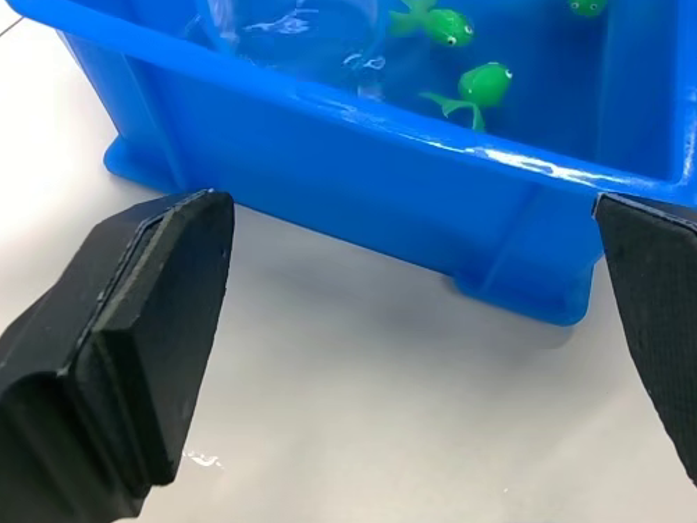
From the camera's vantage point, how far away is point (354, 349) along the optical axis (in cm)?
18.6

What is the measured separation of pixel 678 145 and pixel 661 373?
9.1 cm

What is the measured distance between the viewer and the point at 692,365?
69 mm

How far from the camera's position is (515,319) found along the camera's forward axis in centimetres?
19.1

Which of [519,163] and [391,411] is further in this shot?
[391,411]

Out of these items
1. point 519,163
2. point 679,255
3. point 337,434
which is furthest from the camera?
point 337,434

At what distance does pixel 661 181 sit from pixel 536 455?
0.300 ft

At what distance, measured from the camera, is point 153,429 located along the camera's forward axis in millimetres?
68

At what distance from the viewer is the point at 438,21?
0.227 m

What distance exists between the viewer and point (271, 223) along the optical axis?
210 millimetres

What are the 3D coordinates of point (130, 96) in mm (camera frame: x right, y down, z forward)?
(-70, -53, 177)

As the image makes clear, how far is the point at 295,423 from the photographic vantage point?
0.572 feet

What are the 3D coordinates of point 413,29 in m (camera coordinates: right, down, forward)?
(0.028, -0.100, 0.230)

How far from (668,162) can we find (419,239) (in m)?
0.082

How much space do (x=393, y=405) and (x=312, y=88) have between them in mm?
102

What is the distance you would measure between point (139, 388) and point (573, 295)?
0.160 meters

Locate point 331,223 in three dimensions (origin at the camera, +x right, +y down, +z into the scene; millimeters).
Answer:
(-6, -14, 201)

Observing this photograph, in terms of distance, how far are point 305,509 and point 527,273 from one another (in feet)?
0.333

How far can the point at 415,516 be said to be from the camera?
0.164 metres

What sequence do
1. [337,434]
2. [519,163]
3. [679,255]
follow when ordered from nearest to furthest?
[679,255]
[519,163]
[337,434]

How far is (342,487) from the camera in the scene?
167 mm

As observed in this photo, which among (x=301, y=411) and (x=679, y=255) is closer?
(x=679, y=255)
